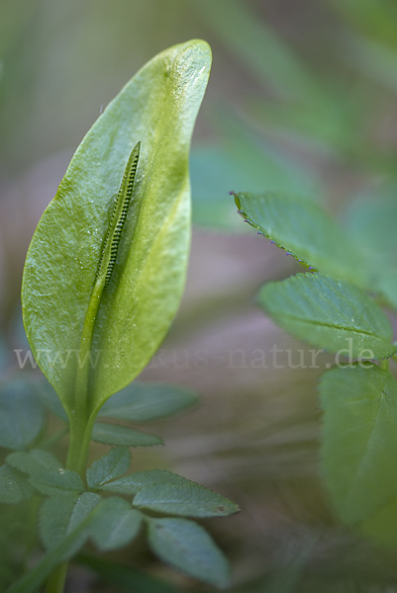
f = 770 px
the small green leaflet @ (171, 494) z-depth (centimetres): 15.3
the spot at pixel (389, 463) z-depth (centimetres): 15.8
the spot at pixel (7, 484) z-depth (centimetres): 15.6
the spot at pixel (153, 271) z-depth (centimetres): 14.5
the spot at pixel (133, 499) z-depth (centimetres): 15.4
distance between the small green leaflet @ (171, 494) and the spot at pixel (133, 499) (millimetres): 8
